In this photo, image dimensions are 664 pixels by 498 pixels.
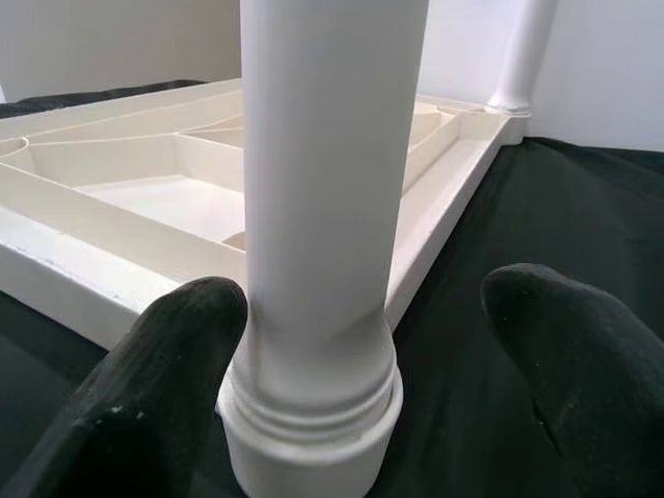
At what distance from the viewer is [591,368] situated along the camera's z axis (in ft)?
0.214

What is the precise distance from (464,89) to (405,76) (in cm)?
48.0

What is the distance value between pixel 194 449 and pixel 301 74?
0.213 feet

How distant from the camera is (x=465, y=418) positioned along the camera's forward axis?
13.9 centimetres

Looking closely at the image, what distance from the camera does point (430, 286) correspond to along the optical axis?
21.0 centimetres

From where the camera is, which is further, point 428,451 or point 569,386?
point 428,451

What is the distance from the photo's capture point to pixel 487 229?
27.5cm

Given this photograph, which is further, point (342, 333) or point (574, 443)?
point (342, 333)

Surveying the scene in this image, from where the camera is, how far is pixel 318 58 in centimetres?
7.2

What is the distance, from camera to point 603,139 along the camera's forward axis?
459 millimetres

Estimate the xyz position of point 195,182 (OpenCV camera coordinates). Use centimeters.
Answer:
(-9.6, -4.7, 29.6)

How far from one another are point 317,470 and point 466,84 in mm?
502

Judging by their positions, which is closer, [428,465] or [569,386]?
[569,386]

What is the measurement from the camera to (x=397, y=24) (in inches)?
2.85

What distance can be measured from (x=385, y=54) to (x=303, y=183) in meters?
0.027

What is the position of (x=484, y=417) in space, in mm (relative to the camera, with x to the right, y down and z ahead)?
(50, 55, 139)

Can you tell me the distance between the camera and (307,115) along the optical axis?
0.076m

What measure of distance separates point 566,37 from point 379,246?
476 millimetres

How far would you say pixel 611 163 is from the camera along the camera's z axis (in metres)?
0.406

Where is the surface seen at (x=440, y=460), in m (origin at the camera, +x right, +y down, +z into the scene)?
(0.031, 0.061, 0.123)
